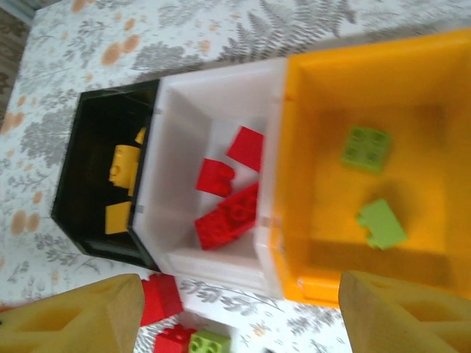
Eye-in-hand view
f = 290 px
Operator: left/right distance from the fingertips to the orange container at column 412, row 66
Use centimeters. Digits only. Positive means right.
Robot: 11.7
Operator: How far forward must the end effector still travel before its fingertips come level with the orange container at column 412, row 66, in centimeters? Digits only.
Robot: 13.3
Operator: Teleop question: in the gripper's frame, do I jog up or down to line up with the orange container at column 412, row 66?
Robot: up
